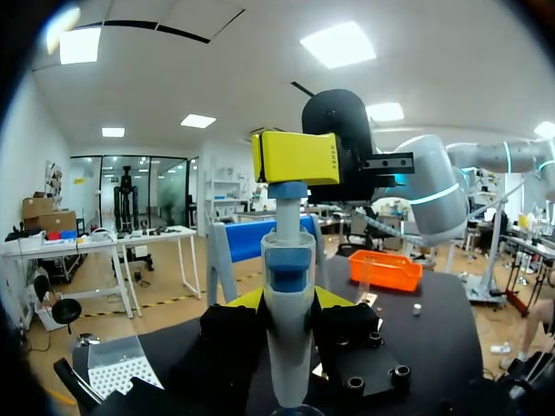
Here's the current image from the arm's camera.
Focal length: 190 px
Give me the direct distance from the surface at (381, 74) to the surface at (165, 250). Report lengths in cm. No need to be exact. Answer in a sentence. Taking depth into account, the surface at (381, 74) and the surface at (165, 250) are 474 centimetres apart.
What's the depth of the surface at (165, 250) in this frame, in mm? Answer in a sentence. From the viewpoint of this photo, the surface at (165, 250) is 3474 millimetres away.
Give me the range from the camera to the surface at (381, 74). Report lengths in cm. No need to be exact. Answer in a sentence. The distance from the camera to the surface at (381, 74) is 171 centimetres.
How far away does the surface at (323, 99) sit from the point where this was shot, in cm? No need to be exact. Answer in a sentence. Along the camera's viewing axis, the surface at (323, 99) is 16 centimetres out.
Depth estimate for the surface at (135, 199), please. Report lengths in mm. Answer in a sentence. Along the camera's viewing axis, the surface at (135, 199) is 2410 millimetres out.
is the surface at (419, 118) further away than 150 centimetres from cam yes
